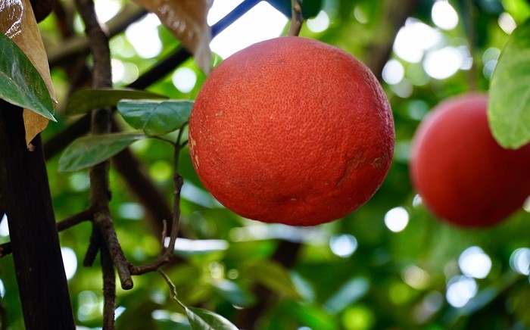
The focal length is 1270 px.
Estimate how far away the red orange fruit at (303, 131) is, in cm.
68.4
